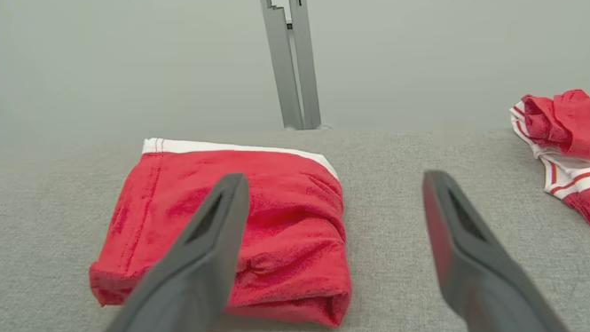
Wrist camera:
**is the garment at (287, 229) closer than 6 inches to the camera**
no

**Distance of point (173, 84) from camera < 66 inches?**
yes

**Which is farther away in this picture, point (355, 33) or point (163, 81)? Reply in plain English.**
point (163, 81)

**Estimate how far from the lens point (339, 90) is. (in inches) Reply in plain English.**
Its depth is about 32.5 inches.

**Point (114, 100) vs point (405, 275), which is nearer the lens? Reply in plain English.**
Point (405, 275), I think.

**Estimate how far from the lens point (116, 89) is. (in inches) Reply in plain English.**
36.4 inches from the camera.

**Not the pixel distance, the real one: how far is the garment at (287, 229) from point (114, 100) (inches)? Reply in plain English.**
Around 30.4 inches.

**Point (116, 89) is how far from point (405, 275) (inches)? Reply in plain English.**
Best guess: 31.9 inches.

